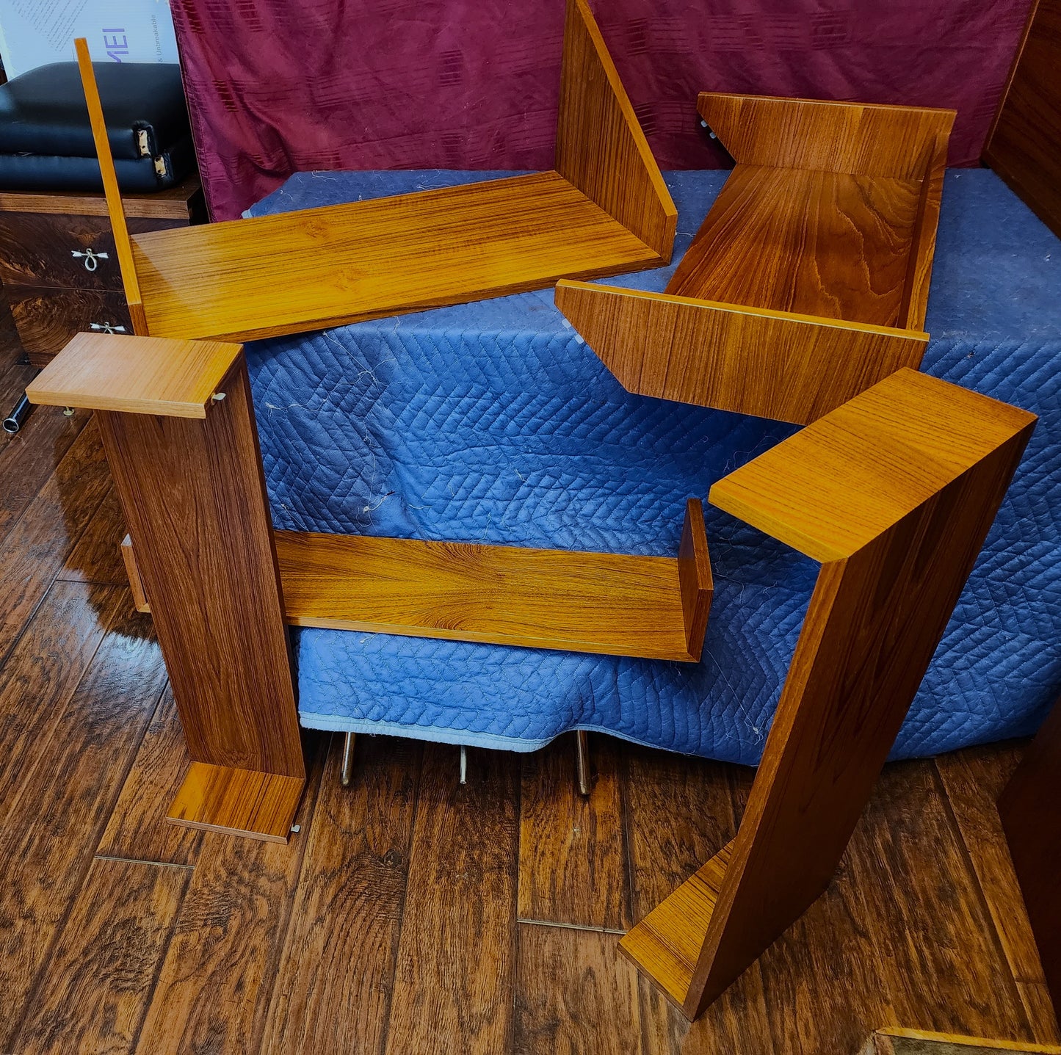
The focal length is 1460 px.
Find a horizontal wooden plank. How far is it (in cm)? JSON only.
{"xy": [379, 257], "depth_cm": 210.7}
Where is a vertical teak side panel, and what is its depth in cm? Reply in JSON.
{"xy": [844, 712], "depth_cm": 171.9}
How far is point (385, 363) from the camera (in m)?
2.054
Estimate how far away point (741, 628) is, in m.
2.146
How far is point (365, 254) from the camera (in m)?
2.114
